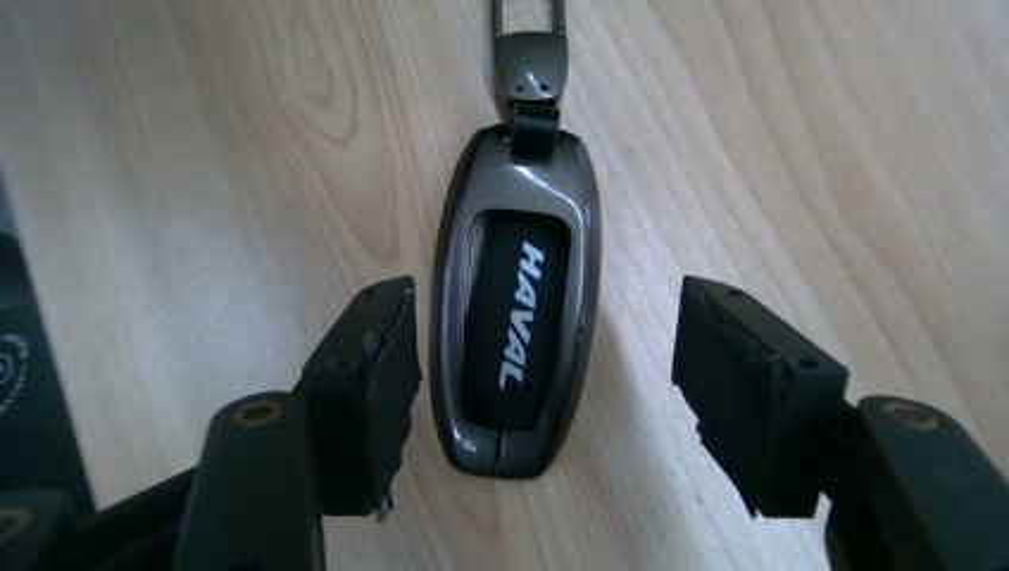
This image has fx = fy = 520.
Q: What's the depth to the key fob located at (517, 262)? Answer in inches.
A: 5.2in
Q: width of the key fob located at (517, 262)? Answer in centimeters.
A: 4.0cm
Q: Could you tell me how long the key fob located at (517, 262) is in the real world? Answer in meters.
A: 0.079m
